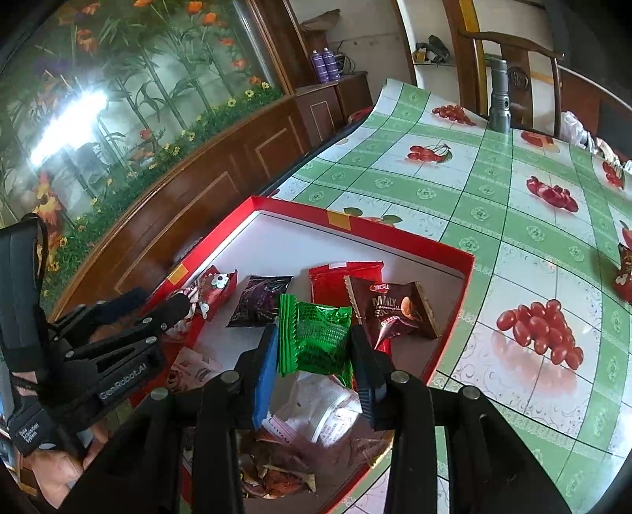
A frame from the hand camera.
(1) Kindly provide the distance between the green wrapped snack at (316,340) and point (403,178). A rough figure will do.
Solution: Around 10 in.
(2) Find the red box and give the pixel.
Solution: (395,233)
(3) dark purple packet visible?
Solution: yes
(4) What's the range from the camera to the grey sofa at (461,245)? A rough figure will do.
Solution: I'd need a view that shows the grey sofa, and this one doesn't.
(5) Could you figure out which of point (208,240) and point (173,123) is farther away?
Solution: Point (173,123).
